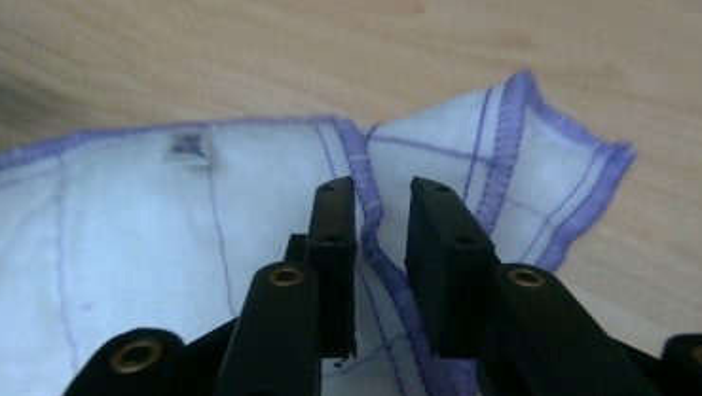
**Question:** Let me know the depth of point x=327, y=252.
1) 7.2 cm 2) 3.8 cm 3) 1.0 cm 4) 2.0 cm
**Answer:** 1

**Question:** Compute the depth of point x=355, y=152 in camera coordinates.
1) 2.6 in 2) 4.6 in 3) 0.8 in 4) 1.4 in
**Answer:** 2

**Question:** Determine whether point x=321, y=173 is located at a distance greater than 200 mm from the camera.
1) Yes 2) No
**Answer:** 2

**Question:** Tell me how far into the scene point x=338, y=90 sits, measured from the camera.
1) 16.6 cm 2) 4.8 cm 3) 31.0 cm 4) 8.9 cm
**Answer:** 1

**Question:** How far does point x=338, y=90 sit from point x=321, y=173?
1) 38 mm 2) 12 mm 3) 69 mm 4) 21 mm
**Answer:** 3

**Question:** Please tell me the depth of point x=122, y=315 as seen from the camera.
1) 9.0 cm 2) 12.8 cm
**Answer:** 1

